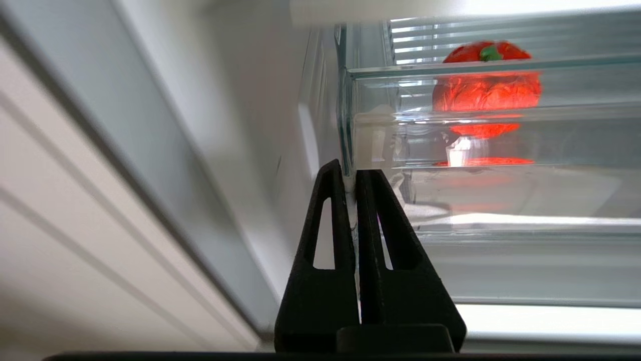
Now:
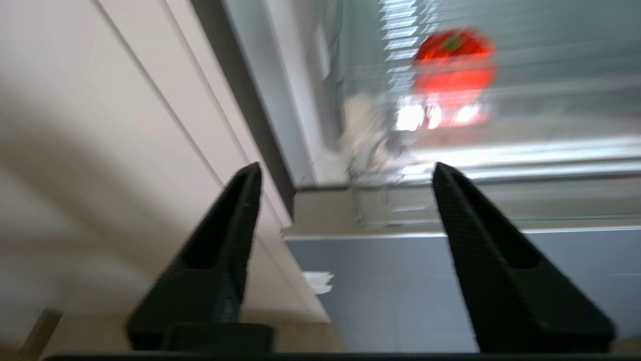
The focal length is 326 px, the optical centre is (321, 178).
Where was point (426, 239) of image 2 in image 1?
out of view
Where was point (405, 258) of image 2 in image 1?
out of view
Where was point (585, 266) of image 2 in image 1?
out of view
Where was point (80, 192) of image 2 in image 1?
out of view
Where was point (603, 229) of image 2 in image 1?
out of view
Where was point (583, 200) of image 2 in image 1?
out of view
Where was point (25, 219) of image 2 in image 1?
out of view
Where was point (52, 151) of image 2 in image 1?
out of view
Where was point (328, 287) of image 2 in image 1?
out of view
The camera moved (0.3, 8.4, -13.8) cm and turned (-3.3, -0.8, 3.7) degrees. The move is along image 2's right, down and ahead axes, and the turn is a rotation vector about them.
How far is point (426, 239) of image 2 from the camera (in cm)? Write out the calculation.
Same point in image 1: out of view, so can't triangulate
Depth by eye ≈ 33.8 cm
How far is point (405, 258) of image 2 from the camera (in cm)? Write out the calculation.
Same point in image 1: out of view, so can't triangulate
Depth by eye ≈ 37.6 cm
